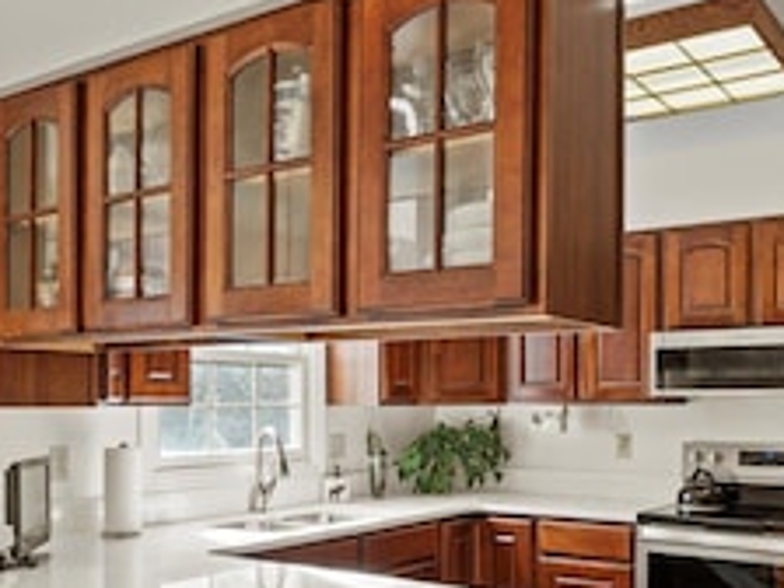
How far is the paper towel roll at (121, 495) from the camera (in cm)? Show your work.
Edges: (119, 441), (121, 538)
Actual span ≈ 32.1 cm
Span in the image = sqrt((121 - 119)^2 + (538 - 441)^2) = 97 px
Focal length ≈ 1000 px
Depth = focal length * actual span / span in the image = 1000 * 32.1 / 97 = 330.9 cm
